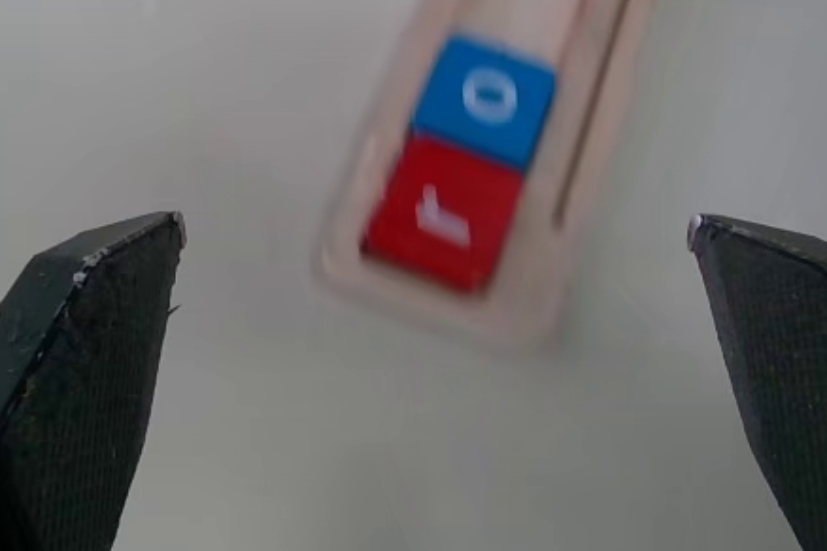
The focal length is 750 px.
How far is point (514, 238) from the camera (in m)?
0.183
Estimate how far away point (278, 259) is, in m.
0.182
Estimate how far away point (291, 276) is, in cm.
18.0
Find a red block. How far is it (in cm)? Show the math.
Location: (438, 225)
Edges: (385, 190), (505, 237)
Apparent span = sqrt((505 - 385)**2 + (237 - 190)**2) = 129 px
True span ~ 3.1 cm
Distance from the camera = focal length * true span / apparent span = 750 * 3.1 / 129 = 18.0 cm
